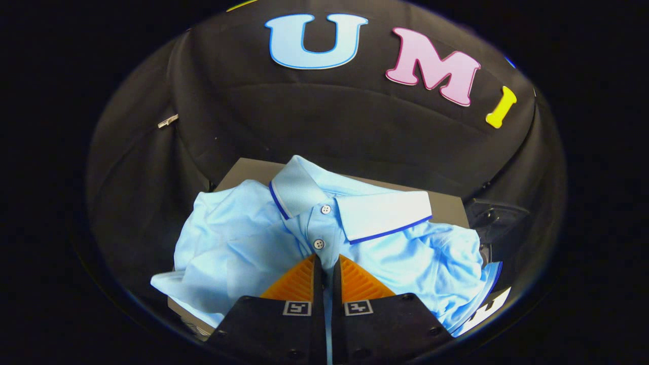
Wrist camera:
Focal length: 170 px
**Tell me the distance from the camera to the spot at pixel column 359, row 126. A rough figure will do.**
0.60 m.

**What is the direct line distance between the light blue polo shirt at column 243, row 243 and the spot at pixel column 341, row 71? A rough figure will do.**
0.61 m.

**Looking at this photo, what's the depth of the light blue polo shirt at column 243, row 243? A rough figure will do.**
0.15 m.

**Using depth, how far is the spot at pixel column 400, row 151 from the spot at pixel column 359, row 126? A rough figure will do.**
0.23 m.

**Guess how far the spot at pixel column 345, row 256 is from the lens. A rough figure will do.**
0.14 m.

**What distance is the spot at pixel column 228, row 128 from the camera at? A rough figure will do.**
0.63 m.

